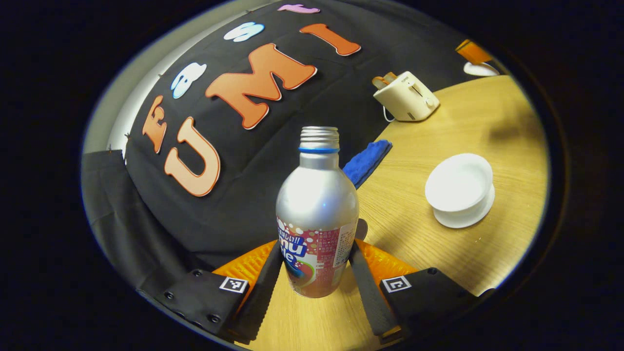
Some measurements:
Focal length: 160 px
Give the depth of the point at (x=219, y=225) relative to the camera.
around 51.7 cm
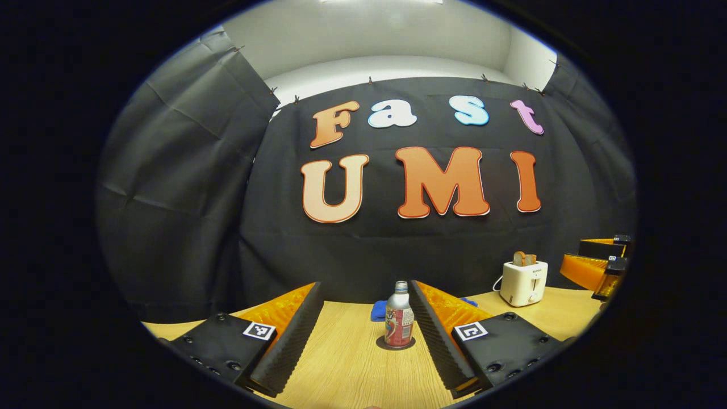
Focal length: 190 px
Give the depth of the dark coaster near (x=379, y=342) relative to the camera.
around 32.4 cm
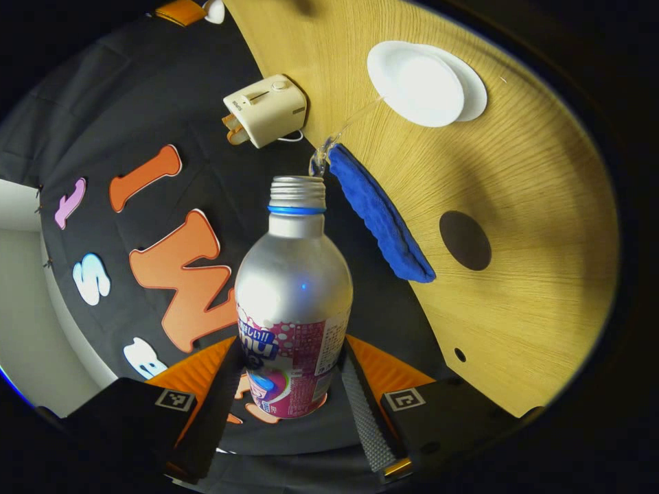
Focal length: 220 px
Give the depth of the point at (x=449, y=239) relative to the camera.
around 29.8 cm
